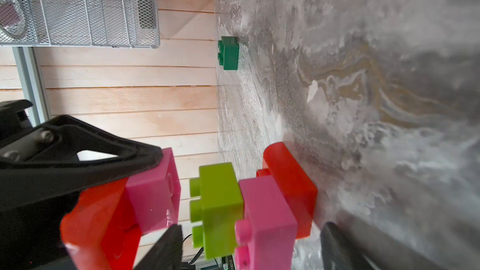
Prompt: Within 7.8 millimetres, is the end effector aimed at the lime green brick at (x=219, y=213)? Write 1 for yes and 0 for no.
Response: 0

